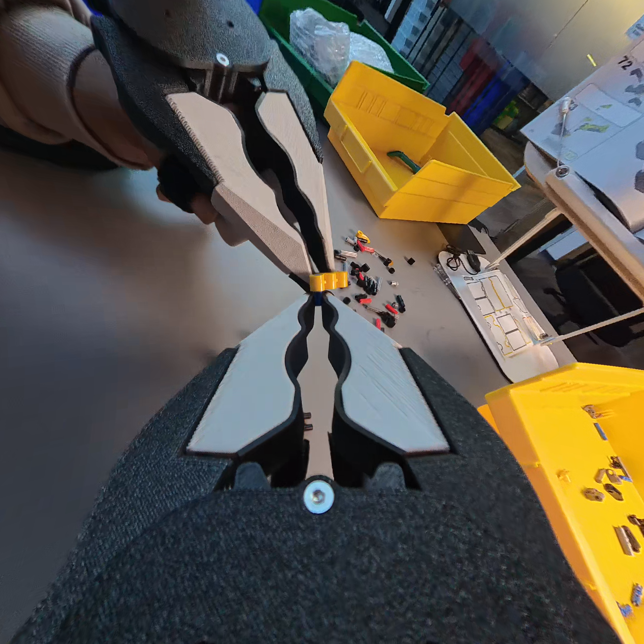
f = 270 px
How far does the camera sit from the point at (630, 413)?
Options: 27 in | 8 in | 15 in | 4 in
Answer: 15 in
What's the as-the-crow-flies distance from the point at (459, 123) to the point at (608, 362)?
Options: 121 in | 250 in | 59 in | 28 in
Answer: 121 in
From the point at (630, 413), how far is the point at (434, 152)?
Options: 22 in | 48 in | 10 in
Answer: 22 in
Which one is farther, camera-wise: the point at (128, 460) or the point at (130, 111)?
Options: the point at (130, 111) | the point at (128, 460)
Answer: the point at (130, 111)
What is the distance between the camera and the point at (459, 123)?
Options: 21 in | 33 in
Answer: 21 in
